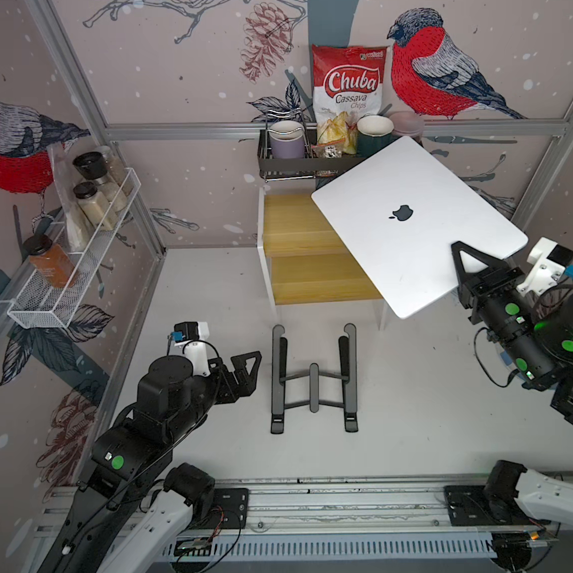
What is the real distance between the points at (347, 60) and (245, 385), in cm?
69.6
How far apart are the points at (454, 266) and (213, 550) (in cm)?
69.8
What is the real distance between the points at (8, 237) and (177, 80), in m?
0.509
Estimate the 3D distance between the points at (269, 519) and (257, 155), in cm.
78.9
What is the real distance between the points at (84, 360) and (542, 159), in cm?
132.5
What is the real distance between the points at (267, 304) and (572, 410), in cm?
62.7
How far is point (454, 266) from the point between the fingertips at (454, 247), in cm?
3.5
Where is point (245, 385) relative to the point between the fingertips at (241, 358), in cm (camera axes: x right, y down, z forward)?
2.6, 2.1, -9.5
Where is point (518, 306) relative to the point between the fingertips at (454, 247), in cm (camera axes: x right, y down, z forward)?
4.6, 8.0, -8.5
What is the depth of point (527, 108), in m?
0.939
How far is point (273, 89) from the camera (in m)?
0.909
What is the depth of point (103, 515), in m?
0.423
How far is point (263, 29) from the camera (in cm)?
81.1
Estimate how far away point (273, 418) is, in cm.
86.3
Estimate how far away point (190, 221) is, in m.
1.211
